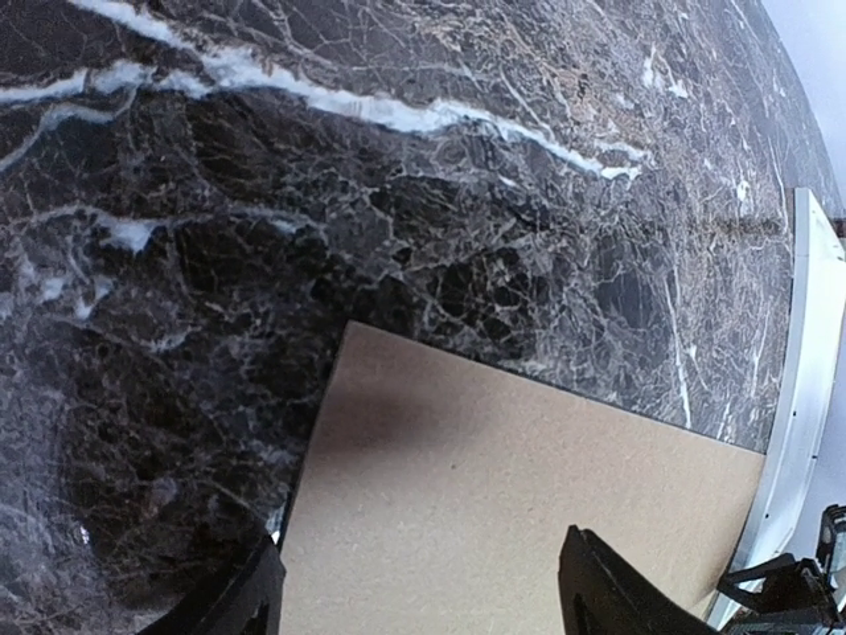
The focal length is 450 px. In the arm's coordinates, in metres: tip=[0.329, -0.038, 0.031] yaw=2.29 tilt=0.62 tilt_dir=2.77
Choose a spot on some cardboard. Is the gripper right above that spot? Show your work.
Cardboard: pixel (454, 468)
Going straight down, the gripper lands at: (381, 520)
Error right in the picture ≈ 0.023 m
Error up in the picture ≈ 0.009 m
Picture right, in the arm's axes = (cos(yaw), sin(yaw)) = (cos(2.29), sin(2.29)) = (-0.659, 0.752)
Picture up, in the arm's axes = (-sin(yaw), cos(yaw)) = (-0.752, -0.659)
Move = error right × picture right + error up × picture up = 0.023 × (-0.659, 0.752) + 0.009 × (-0.752, -0.659) = (-0.022, 0.011) m
Target = tip + move = (0.329, -0.038) + (-0.022, 0.011) = (0.307, -0.027) m
Length of the move = √((-0.022)² + 0.011²) = 0.025 m
Lined up (within 0.02 m)? 0.025 ≥ 0.02, so no
